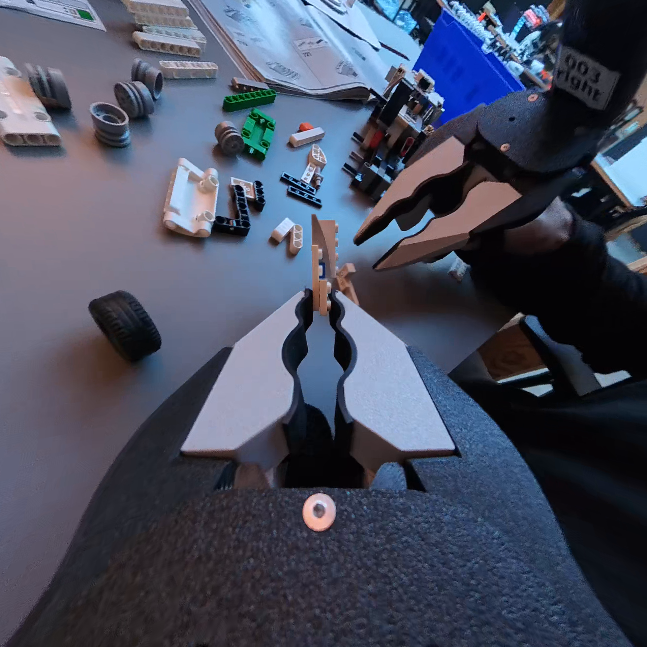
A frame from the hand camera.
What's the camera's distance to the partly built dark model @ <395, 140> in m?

~0.320 meters.

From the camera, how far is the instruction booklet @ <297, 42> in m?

~0.340 meters.

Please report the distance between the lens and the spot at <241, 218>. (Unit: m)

~0.185 meters.

